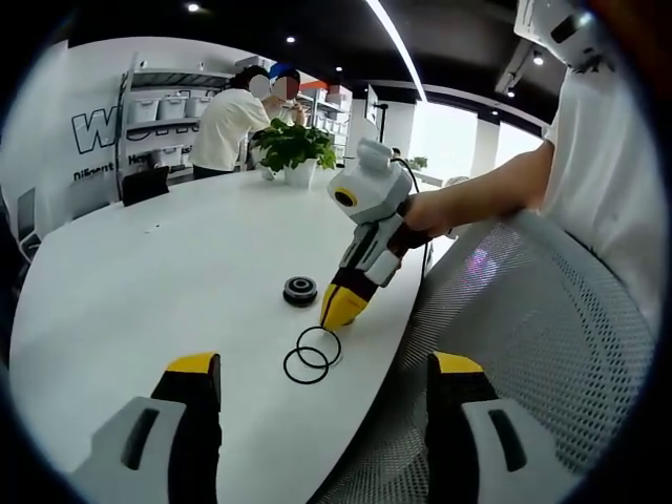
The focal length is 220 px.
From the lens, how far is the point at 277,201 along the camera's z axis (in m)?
0.705

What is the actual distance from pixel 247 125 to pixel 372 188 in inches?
52.41

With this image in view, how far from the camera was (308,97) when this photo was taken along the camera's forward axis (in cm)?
316.4

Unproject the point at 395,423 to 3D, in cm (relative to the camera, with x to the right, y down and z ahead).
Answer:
(5.8, 15.4, 15.6)

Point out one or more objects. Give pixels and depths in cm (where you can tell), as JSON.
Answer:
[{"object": "wheel", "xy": [301, 291], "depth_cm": 27.3}, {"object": "rings", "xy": [312, 356]}, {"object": "potted plant", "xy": [292, 147], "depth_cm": 83.9}]

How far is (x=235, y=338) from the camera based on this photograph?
0.213 m

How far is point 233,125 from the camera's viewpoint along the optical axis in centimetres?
110.4

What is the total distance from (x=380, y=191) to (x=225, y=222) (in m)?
0.431

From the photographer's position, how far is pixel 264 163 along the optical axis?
89.7cm

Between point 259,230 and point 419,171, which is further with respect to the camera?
point 419,171

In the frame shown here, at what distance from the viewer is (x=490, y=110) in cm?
367.7

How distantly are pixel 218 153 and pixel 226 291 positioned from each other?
124.2 centimetres

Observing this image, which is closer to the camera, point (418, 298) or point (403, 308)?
point (403, 308)

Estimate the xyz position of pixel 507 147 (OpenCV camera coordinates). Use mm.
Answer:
(4587, -2851, 3888)

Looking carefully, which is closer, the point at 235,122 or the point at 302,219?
the point at 302,219

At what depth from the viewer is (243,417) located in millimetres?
138

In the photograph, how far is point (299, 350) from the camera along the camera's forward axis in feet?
0.703

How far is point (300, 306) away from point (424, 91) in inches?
241.75
